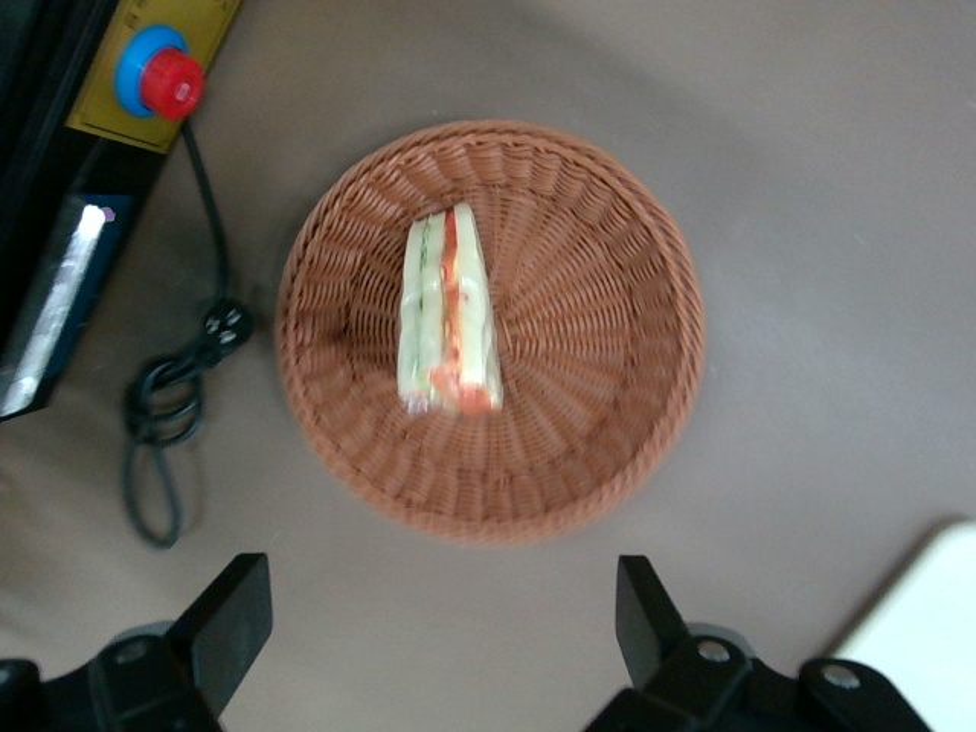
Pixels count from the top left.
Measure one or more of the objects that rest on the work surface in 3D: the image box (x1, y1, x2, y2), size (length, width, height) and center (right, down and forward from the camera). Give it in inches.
black coiled cable: [122, 120, 253, 549]; [12.6, 3.4, 1.0]; [-9.0, -0.5, 18.0] in

